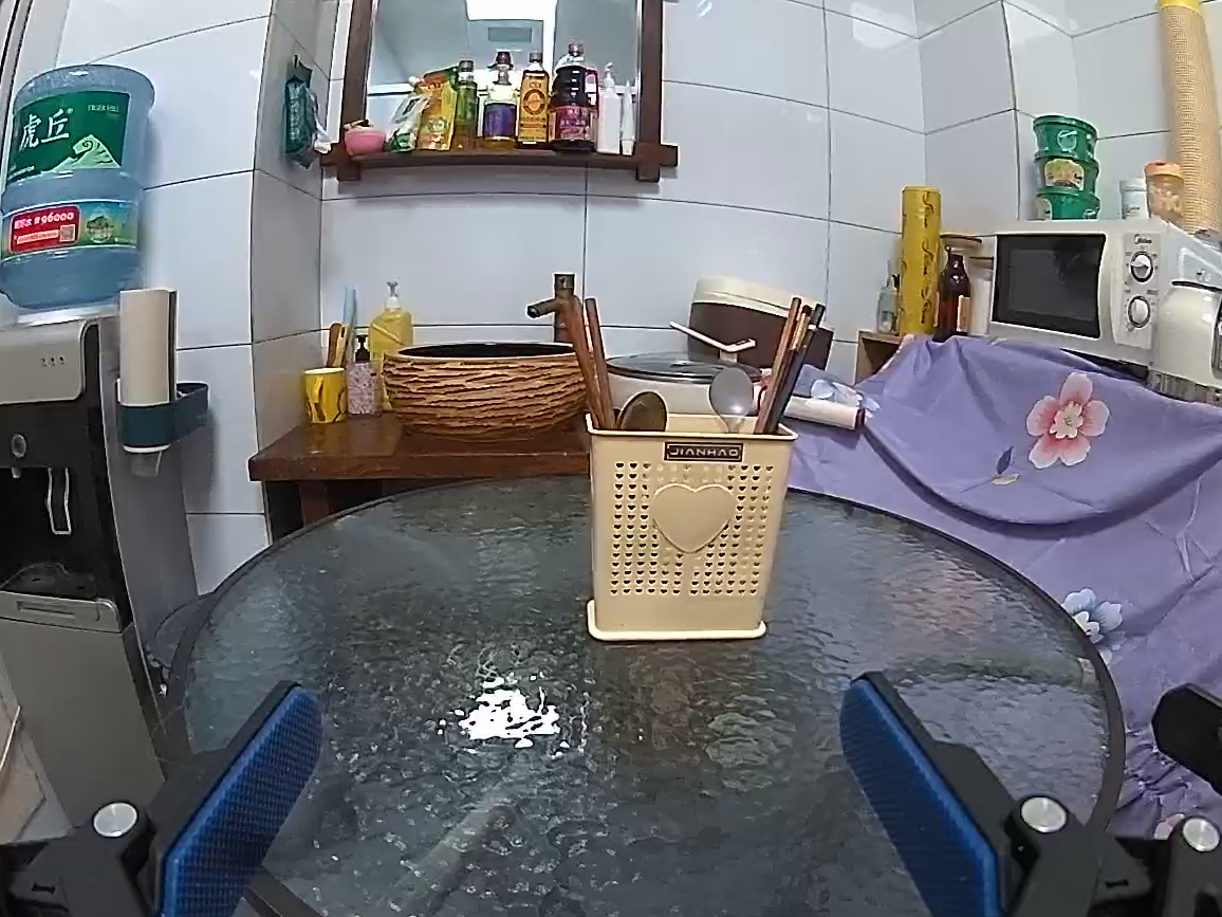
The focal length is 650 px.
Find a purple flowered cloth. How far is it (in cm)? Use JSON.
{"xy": [1114, 468], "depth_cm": 68.8}
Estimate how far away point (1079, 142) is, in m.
0.84
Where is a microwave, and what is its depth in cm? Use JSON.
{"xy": [1077, 286], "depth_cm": 85.5}
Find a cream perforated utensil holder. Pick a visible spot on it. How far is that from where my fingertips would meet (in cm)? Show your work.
Where the fingertips would meet: at (580, 664), depth ≈ 13.1 cm
Cream perforated utensil holder: at (682, 540), depth ≈ 44.7 cm
Ahead = object depth − fingertip depth = 44.7 − 13.1 = 31.6 cm
Right of the fingertips ≈ 7.0 cm
Down from the fingertips ≈ -0.3 cm
Total distance = √(ahead² + right² + down²) = √(31.6² + 7.0² + (-0.3)²) = 32.4 cm
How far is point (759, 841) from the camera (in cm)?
27.9
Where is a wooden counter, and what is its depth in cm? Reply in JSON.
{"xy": [413, 454], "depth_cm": 100.8}
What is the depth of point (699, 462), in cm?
42.9
